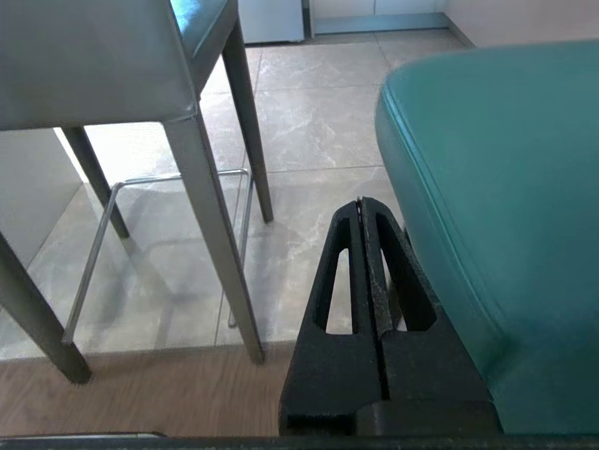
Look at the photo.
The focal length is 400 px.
(1) From the camera's point of view, which is nearer: the surface at <247, 330> or the surface at <291, 93>? Use a full sentence.
Solution: Weighing the surface at <247, 330> against the surface at <291, 93> for camera distance, the nearer is the surface at <247, 330>.
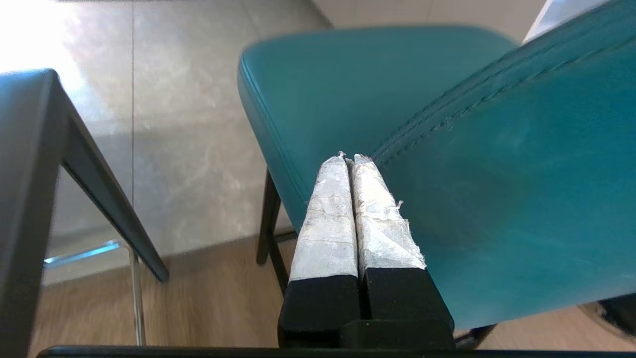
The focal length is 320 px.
(2) From the camera's point of view, which is nearer: the surface at <245, 192> or the surface at <44, 317>? Use a full sentence.
Solution: Weighing the surface at <245, 192> against the surface at <44, 317> for camera distance, the nearer is the surface at <44, 317>.
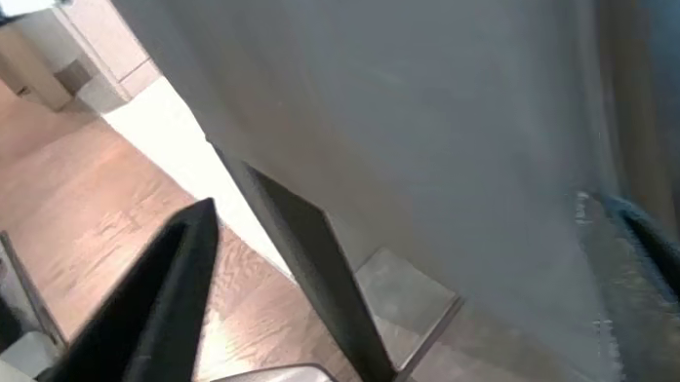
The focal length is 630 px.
(3) From the camera's point of view, which is nearer: the surface at <365, 102> or the surface at <615, 137>? Use a full sentence.
Solution: Weighing the surface at <365, 102> against the surface at <615, 137> for camera distance, the nearer is the surface at <615, 137>.
